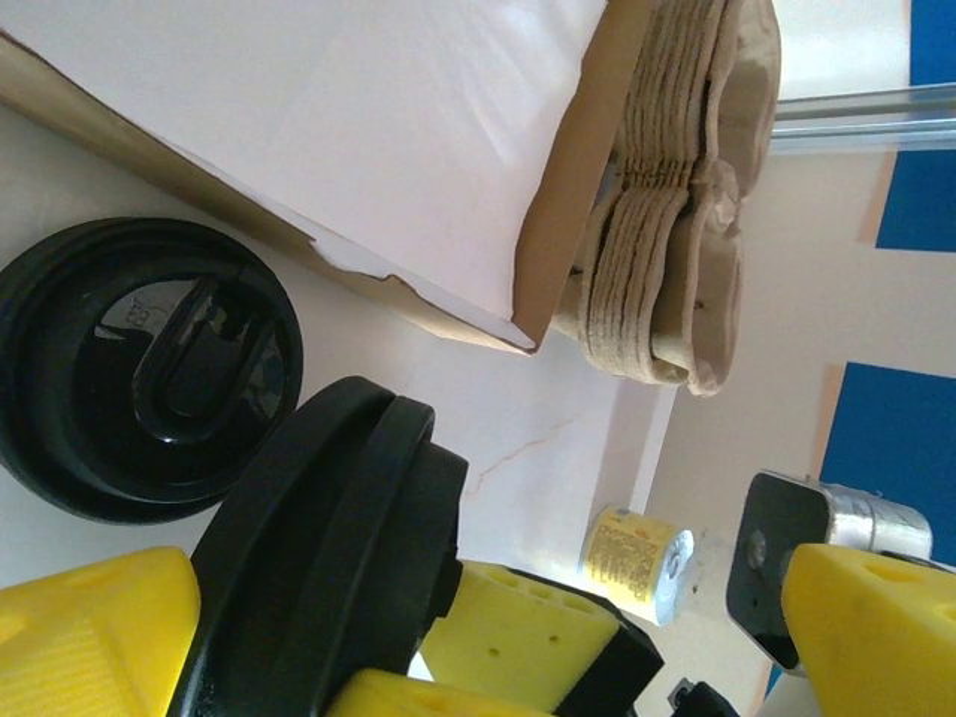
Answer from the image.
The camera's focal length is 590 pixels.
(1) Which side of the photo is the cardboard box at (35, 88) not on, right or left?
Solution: Right
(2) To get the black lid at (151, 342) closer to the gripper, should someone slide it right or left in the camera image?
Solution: Right
